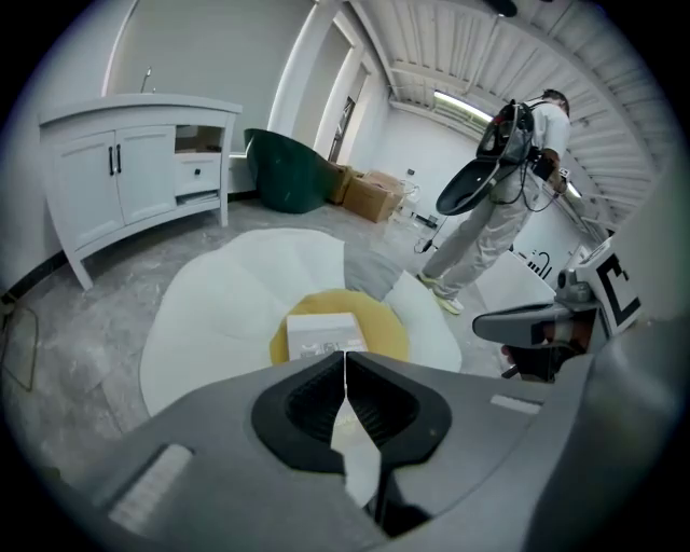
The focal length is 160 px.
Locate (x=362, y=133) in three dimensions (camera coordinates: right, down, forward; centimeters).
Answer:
(38.0, -284.6, 266.7)

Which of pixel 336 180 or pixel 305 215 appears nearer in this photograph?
pixel 305 215

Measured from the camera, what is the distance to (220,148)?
2.208 ft

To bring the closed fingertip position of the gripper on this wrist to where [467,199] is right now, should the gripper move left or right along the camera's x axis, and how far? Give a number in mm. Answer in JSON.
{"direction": "right", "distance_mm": 661}

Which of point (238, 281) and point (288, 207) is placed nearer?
point (238, 281)

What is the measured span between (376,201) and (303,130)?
1376 millimetres

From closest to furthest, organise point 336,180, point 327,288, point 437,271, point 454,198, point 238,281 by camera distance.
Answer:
point 238,281 → point 327,288 → point 454,198 → point 437,271 → point 336,180

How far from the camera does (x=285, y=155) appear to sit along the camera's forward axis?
100.2 cm

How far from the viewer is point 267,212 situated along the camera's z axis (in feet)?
4.441

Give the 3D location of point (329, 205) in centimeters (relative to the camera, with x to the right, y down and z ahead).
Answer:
(-19.6, -93.8, 210.8)

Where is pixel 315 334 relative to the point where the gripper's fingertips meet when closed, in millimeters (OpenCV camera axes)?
(-68, 74, 219)

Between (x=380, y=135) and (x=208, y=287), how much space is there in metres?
4.741

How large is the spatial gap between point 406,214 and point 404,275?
3758 mm

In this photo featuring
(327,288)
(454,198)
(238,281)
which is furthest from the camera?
(454,198)

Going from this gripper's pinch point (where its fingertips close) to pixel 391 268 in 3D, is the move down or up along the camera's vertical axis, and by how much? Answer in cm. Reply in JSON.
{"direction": "up", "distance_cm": 7.7}

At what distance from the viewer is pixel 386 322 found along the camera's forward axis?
448 millimetres

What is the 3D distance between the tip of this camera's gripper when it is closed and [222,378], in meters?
0.292

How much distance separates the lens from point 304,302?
433 mm

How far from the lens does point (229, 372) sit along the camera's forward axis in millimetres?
244

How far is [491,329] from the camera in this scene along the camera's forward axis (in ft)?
0.396

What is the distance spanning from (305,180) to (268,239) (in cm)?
96.7

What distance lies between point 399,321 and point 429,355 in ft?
0.433

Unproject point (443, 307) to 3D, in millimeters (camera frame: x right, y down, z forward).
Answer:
(711, 238, 1047)

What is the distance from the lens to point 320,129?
1920 mm

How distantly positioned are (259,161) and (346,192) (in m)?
1.327

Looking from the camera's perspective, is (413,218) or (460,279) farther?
(413,218)

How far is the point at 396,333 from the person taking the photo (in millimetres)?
428
